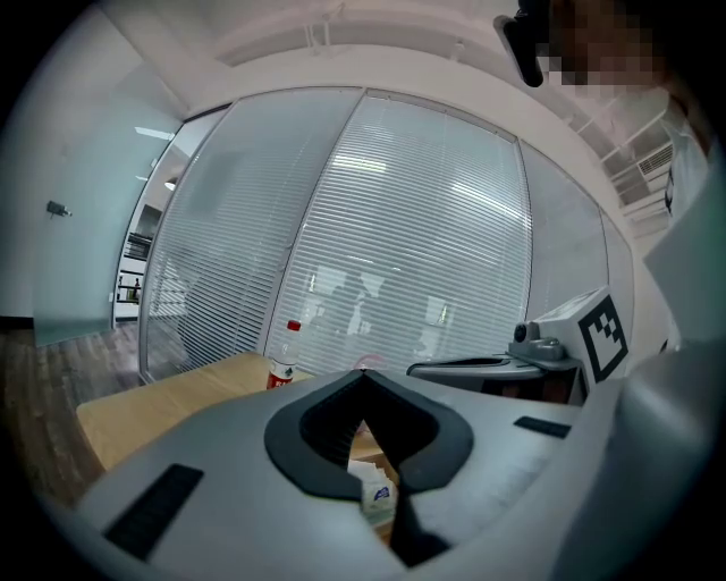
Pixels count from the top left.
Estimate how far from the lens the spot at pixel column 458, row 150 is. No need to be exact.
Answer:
About 27 inches.
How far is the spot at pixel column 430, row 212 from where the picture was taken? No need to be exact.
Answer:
About 26 inches.
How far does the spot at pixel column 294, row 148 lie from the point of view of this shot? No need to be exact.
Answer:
About 28 inches.
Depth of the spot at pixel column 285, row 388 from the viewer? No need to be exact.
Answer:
About 3 inches.
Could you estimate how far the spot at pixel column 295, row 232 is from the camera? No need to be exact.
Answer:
About 26 inches.
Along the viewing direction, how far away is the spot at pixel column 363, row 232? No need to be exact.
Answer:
About 26 inches.
